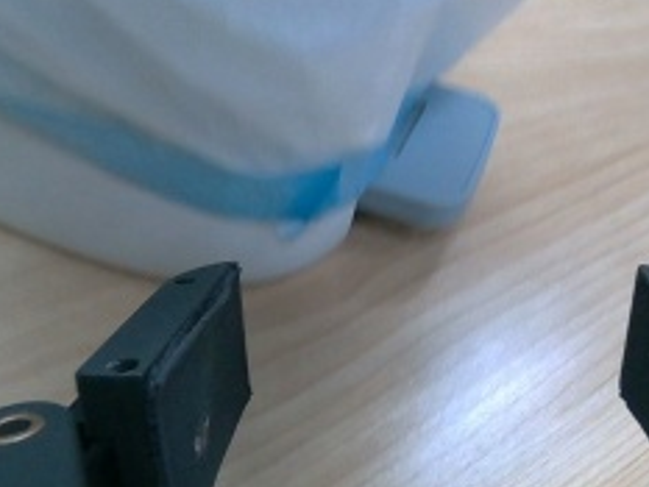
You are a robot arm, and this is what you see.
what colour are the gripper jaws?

The gripper jaws are black.

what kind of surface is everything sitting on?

It's a light wood-grain surface.

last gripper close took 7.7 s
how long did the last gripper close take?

It took 7.7 s.

From this photo, how wide is the pedal at [435, 154]?

approximately 0.029 meters

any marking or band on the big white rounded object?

Yes, a blue band runs around it near the bottom.

